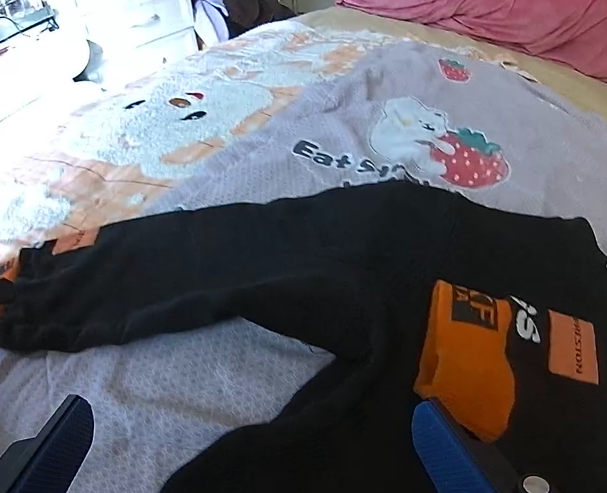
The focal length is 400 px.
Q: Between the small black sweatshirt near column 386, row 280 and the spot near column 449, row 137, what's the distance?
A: Close to 24.8 centimetres.
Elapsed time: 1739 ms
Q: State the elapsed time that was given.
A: The elapsed time given was 1739 ms.
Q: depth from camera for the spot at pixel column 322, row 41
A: 73.4 centimetres, roughly.
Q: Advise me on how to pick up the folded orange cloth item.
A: Pinch it gently by a raised fold and lift it straight up so the garment beneath stays flat.
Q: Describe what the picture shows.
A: A black long-sleeved garment with orange patches lies spread on a bed with patterned bedding, with two blue gripper fingers at the bottom of the view.
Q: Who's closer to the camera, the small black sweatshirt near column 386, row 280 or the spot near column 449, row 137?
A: The small black sweatshirt is nearer the lens.
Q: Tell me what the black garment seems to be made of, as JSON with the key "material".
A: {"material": "fabric"}
